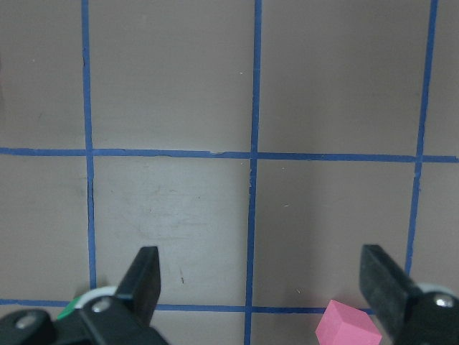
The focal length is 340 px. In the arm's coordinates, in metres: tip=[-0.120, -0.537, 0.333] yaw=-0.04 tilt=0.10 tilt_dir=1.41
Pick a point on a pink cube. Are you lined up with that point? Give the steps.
Pink cube: at (348, 326)
Spot straight below the gripper: (246, 173)
Gap right in the image ≈ 0.134 m
Gap up in the image ≈ -0.202 m
Image right, in the arm's axes = (cos(yaw), sin(yaw)) = (cos(-0.04), sin(-0.04)) = (0.999, -0.040)
Image up, in the arm's axes = (-sin(yaw), cos(yaw)) = (0.040, 0.999)
Move = gap right × image right + gap up × image up = 0.134 × (0.999, -0.040) + (-0.202) × (0.040, 0.999) = (0.126, -0.207) m
New position = tip + move = (-0.120, -0.537) + (0.126, -0.207) = (0.006, -0.744) m
Distance to move = √(0.126² + (-0.207)²) = 0.242 m
Lined up (within 0.02 m)? 0.242 ≥ 0.02, so no
